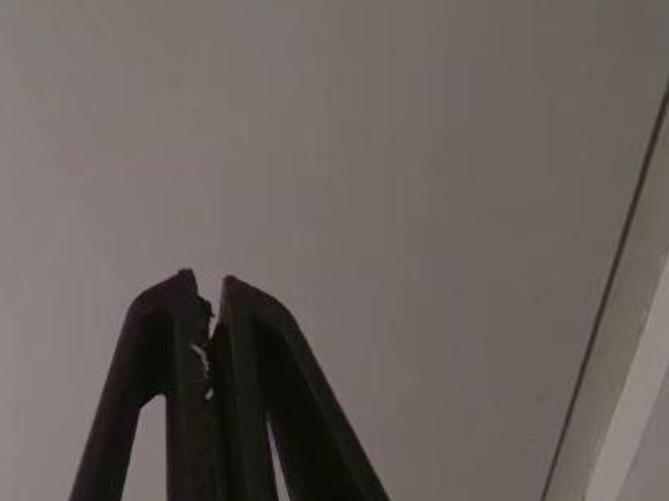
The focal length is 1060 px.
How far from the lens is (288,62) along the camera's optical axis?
620 mm

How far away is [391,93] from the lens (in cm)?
64.1

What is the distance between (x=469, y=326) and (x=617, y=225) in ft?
0.37

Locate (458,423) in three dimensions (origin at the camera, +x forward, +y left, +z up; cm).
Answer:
(80.0, -8.6, -12.8)

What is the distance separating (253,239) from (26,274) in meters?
0.15

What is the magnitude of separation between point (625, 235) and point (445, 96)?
16.3 cm

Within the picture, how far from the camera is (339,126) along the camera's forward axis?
64.8 cm

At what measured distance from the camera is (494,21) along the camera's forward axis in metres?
0.63

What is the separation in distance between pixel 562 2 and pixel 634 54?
56mm

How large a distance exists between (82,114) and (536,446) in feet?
1.40

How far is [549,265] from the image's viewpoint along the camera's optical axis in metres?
0.73

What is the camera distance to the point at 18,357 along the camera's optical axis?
71.3 cm

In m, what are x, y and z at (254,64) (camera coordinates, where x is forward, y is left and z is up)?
(0.617, 0.048, 0.105)

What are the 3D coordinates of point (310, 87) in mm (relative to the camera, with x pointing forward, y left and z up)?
(630, 18, 93)

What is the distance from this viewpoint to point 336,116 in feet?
2.11

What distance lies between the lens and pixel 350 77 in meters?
0.63

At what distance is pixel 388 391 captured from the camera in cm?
77.3

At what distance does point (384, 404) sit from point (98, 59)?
1.087 ft
